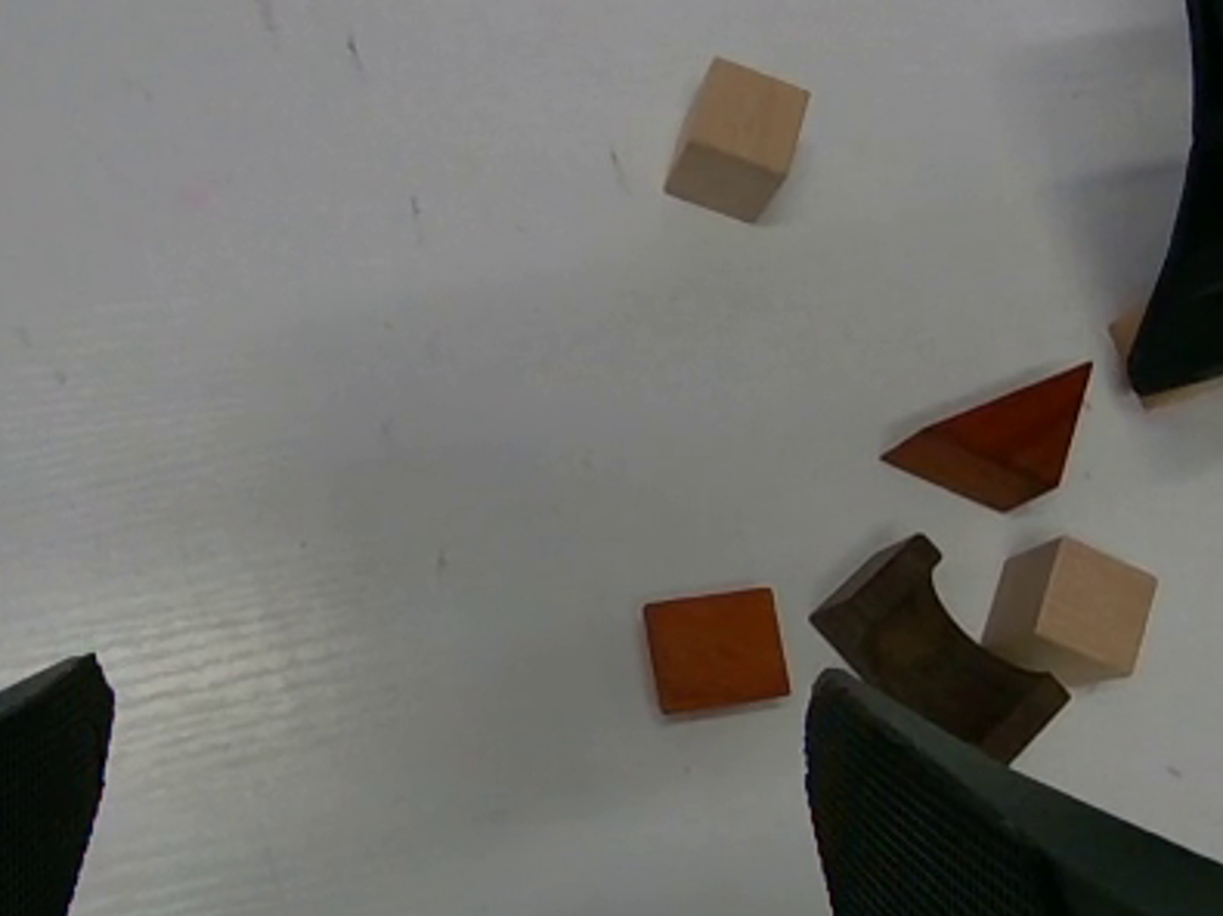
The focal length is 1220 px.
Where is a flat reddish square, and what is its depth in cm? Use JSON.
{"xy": [716, 651], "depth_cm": 32.2}
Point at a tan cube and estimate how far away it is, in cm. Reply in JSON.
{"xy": [741, 137], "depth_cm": 34.4}
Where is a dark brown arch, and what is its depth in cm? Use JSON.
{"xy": [933, 663], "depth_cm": 33.6}
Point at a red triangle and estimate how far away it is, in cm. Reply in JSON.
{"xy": [998, 440], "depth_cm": 33.3}
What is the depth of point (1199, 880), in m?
0.083
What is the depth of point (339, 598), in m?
0.329
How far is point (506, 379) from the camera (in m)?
0.349
